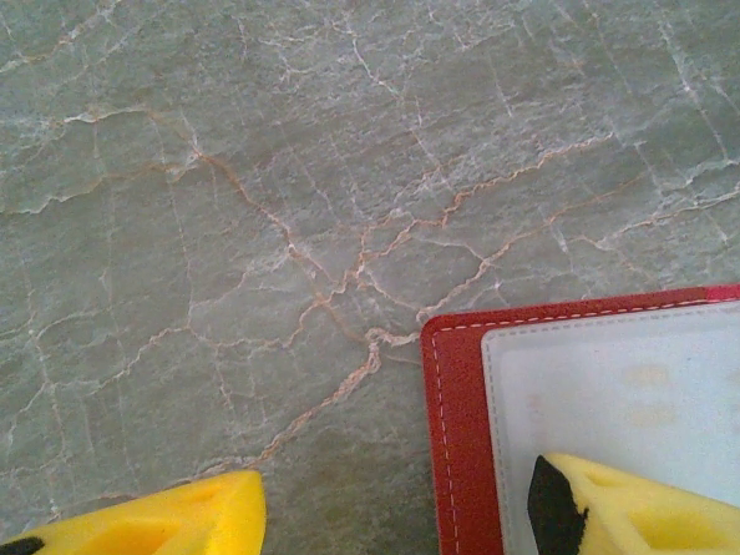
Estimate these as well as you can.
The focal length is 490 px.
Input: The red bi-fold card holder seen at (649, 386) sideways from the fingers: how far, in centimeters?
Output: 5.1 to the right
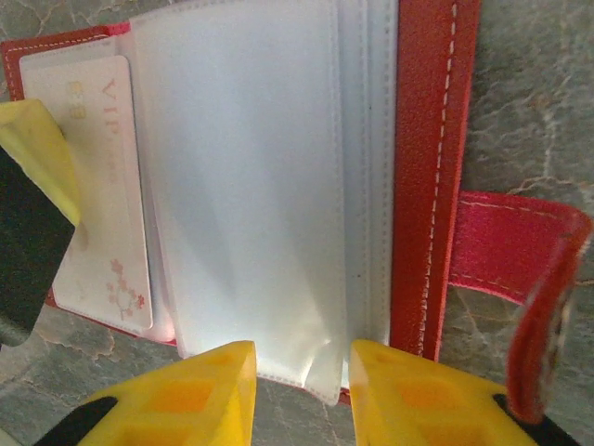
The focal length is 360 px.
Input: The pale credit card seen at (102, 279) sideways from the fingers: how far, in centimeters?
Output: 7.1 to the left
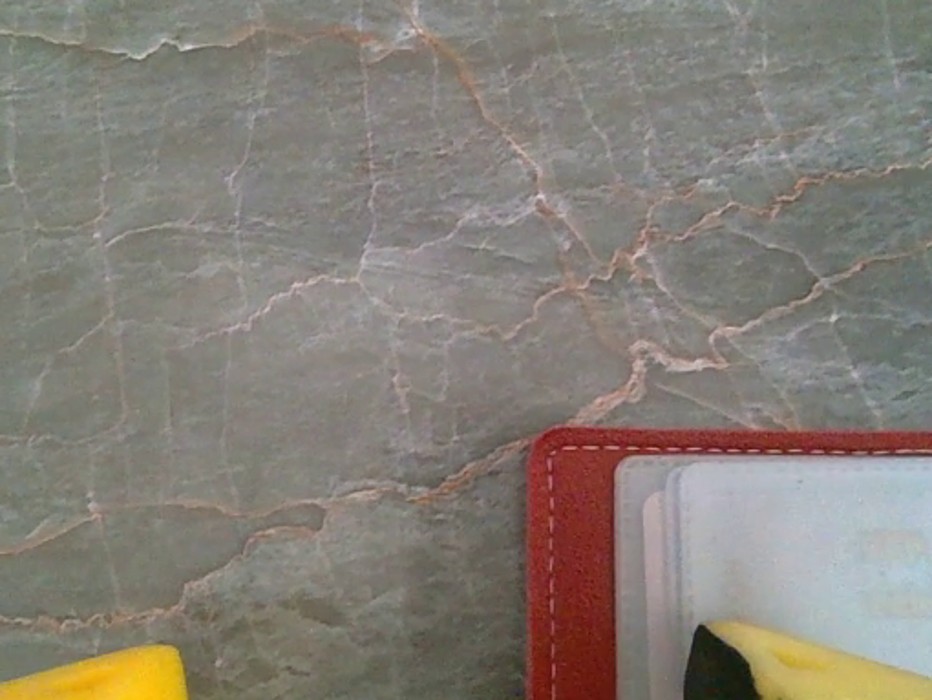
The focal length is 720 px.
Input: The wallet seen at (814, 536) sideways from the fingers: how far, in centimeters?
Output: 5.1 to the right
